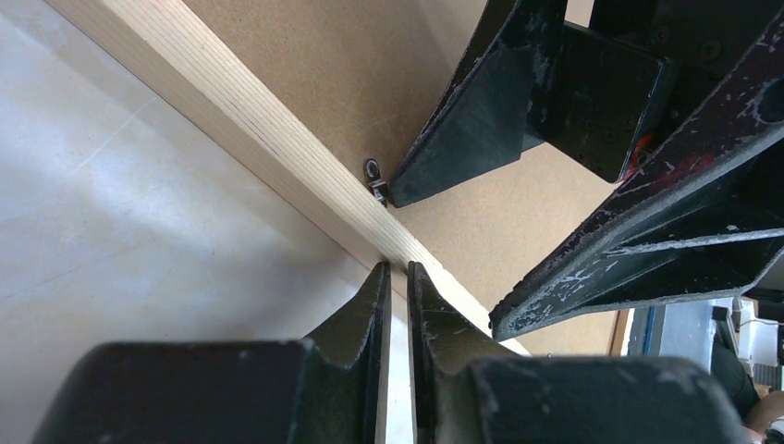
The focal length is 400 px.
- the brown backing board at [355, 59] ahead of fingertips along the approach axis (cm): 6
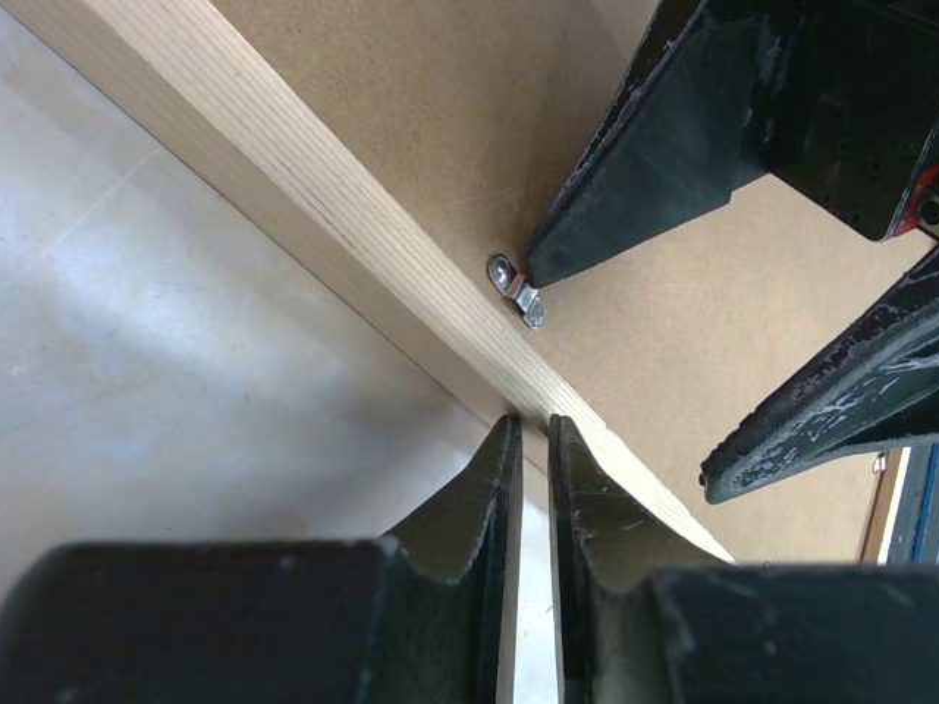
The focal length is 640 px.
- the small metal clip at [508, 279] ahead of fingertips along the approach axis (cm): 3
